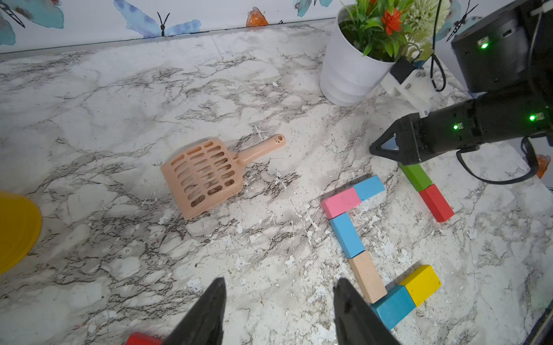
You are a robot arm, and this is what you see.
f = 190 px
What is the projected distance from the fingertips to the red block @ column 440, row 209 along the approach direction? 22.2 cm
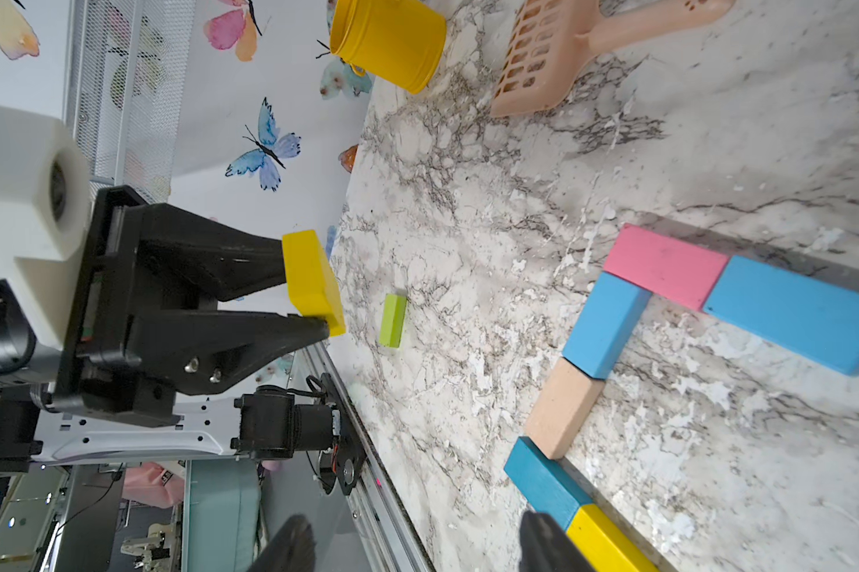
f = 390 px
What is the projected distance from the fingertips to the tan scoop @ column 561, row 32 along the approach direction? 28.4 cm
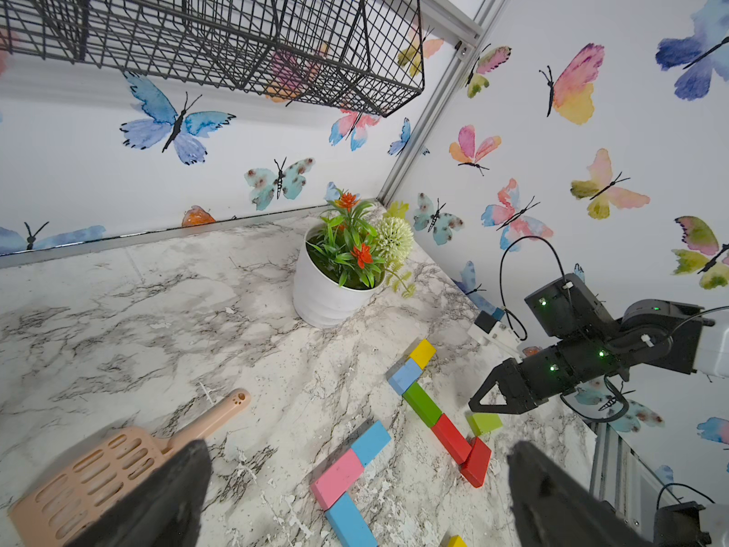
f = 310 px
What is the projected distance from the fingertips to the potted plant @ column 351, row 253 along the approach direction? 29.7 cm
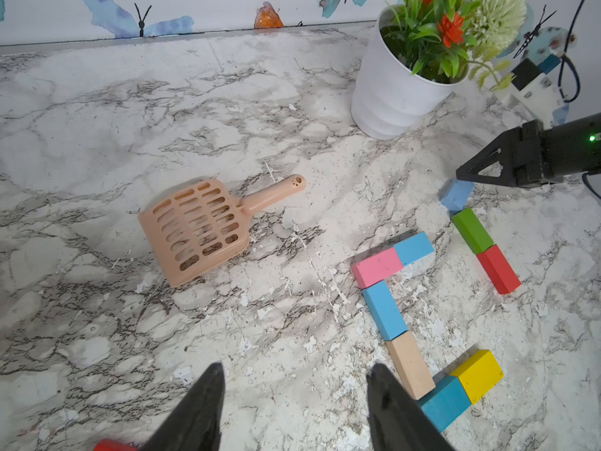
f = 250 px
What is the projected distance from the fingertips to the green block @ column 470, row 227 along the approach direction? 26.5 cm
